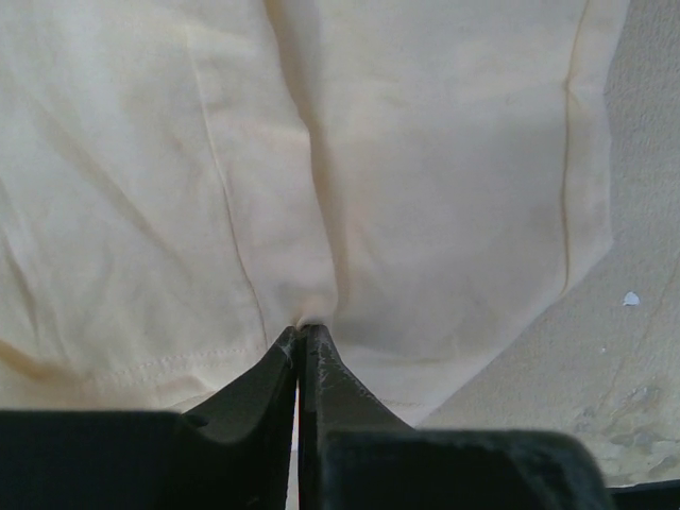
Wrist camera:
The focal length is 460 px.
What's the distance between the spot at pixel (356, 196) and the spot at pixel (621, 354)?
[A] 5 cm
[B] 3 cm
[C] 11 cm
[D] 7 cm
C
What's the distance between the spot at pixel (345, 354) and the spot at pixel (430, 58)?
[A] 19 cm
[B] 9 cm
B
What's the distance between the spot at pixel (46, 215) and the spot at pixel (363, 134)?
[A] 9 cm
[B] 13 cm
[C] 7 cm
A
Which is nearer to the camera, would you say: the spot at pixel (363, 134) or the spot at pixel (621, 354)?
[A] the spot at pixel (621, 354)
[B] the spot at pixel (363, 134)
B
